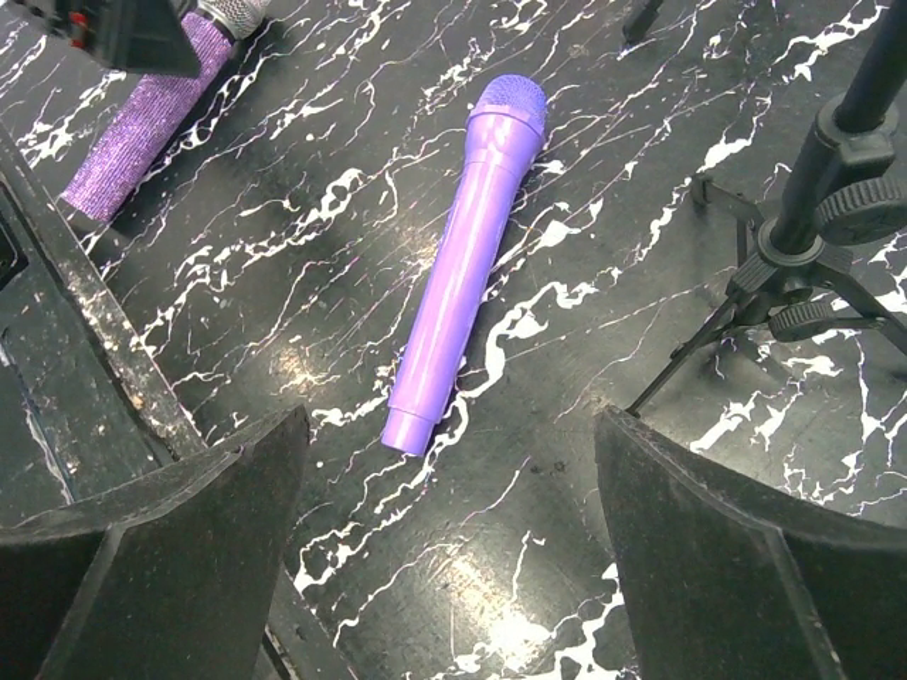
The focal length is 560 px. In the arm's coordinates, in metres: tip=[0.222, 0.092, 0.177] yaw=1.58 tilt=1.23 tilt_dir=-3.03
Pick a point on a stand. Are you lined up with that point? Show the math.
Stand: at (839, 204)
Spot straight below the gripper: (533, 486)
Offset right in the image ≈ 0.104 m
Offset up in the image ≈ 0.052 m
Image right, in the arm's axes = (cos(yaw), sin(yaw)) = (cos(1.58), sin(1.58)) = (-0.009, 1.000)
Image up, in the arm's axes = (-sin(yaw), cos(yaw)) = (-1.000, -0.009)
Move = offset right × image right + offset up × image up = 0.104 × (-0.009, 1.000) + 0.052 × (-1.000, -0.009) = (-0.053, 0.104) m
New position = tip + move = (0.222, 0.092) + (-0.053, 0.104) = (0.169, 0.196) m
Distance to move = √((-0.053)² + 0.104²) = 0.117 m
Lined up (within 0.02 m)? 0.117 ≥ 0.02, so no
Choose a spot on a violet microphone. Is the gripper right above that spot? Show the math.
Violet microphone: at (505, 126)
Spot straight below the gripper: (533, 486)
Offset right in the image ≈ 0.000 m
Offset up in the image ≈ 0.197 m
Image right, in the arm's axes = (cos(yaw), sin(yaw)) = (cos(1.58), sin(1.58)) = (-0.009, 1.000)
Image up, in the arm's axes = (-sin(yaw), cos(yaw)) = (-1.000, -0.009)
Move = offset right × image right + offset up × image up = 0.000 × (-0.009, 1.000) + 0.197 × (-1.000, -0.009) = (-0.197, -0.002) m
New position = tip + move = (0.222, 0.092) + (-0.197, -0.002) = (0.025, 0.090) m
Distance to move = √((-0.197)² + (-0.002)²) = 0.197 m
Lined up (within 0.02 m)? 0.197 ≥ 0.02, so no
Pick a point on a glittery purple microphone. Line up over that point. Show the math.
Glittery purple microphone: at (162, 99)
Spot straight below the gripper: (533, 486)
Offset right in the image ≈ -0.276 m
Offset up in the image ≈ 0.303 m
Image right, in the arm's axes = (cos(yaw), sin(yaw)) = (cos(1.58), sin(1.58)) = (-0.009, 1.000)
Image up, in the arm's axes = (-sin(yaw), cos(yaw)) = (-1.000, -0.009)
Move = offset right × image right + offset up × image up = -0.276 × (-0.009, 1.000) + 0.303 × (-1.000, -0.009) = (-0.301, -0.279) m
New position = tip + move = (0.222, 0.092) + (-0.301, -0.279) = (-0.079, -0.187) m
Distance to move = √((-0.301)² + (-0.279)²) = 0.410 m
Lined up to begin with (within 0.02 m)? 0.410 ≥ 0.02, so no
